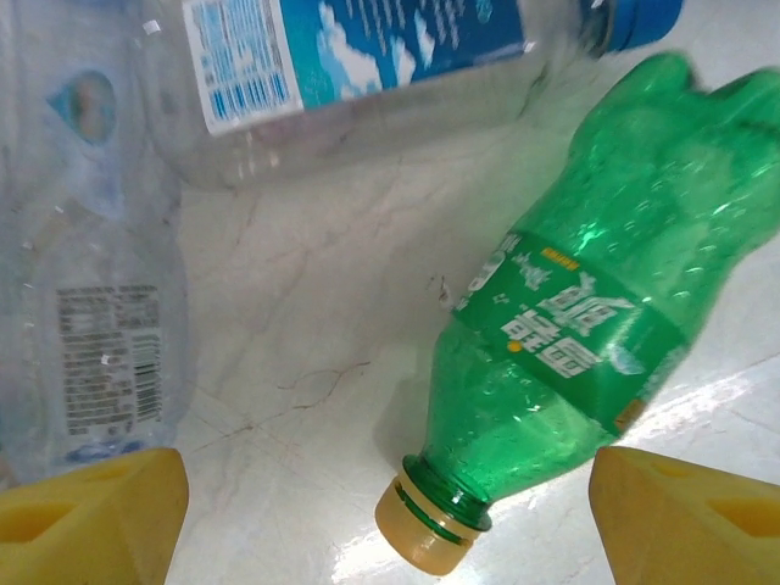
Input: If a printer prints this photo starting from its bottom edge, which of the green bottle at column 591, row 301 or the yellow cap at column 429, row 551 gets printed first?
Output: the yellow cap
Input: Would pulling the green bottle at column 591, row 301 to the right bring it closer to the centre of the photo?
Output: no
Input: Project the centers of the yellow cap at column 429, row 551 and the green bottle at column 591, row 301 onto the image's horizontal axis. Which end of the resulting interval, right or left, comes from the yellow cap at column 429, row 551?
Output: left
